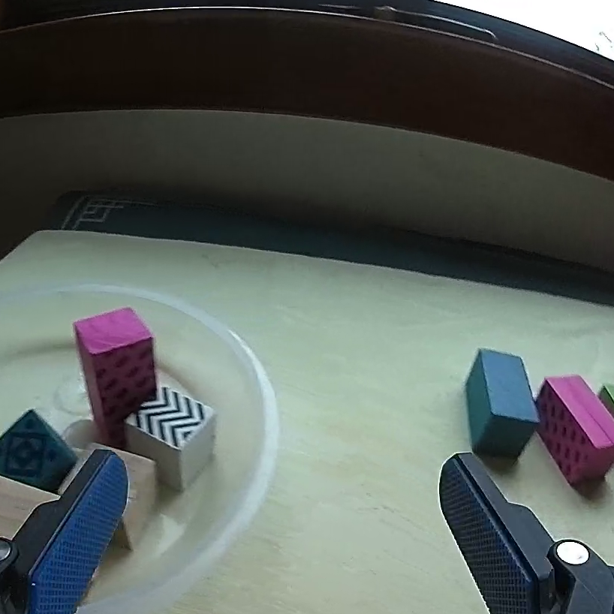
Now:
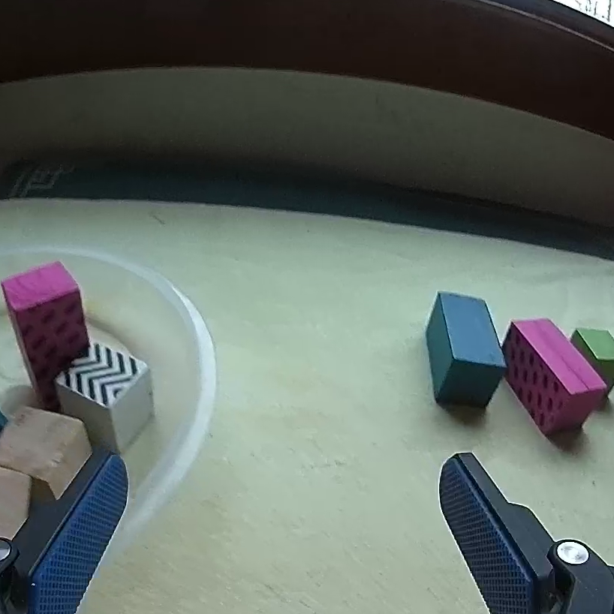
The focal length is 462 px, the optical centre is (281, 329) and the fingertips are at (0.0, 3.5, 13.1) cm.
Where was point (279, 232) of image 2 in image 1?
[328, 281]
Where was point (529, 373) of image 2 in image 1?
[559, 427]
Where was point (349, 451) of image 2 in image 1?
[394, 496]
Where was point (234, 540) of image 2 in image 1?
[290, 575]
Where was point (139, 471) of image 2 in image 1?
[200, 507]
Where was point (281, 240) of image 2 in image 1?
[330, 290]
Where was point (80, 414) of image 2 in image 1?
[150, 454]
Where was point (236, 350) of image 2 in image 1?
[291, 397]
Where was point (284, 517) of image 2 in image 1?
[336, 555]
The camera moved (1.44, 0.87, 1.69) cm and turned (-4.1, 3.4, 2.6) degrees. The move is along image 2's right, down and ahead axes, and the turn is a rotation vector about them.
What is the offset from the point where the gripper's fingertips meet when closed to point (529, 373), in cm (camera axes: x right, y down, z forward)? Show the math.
Match in image 1: (559, 427)
Lens distortion: too large to triangulate
Estimated depth ~ 21.6 cm
Right of the camera ~ 13.0 cm
Down from the camera ~ 2.3 cm
Offset = (right, down, depth) - fingertips = (13.0, 2.3, 21.6) - (0.0, 3.5, 13.1) = (13.0, -1.2, 8.5) cm
Between the fingers? no
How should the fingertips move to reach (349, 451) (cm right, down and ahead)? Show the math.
Match in image 1: (394, 496)
Lens distortion: too large to triangulate
Estimated depth ~ 19.2 cm
Right of the camera = (x - centre x) * depth / focal length = (349 - 281) * 19.2 / 462 = 2.8 cm
Down from the camera = (y - centre y) * depth / focal length = (451 - 329) * 19.2 / 462 = 5.1 cm
Offset = (right, down, depth) - fingertips = (2.8, 5.1, 19.2) - (0.0, 3.5, 13.1) = (2.8, 1.6, 6.1) cm
Between the fingers? no
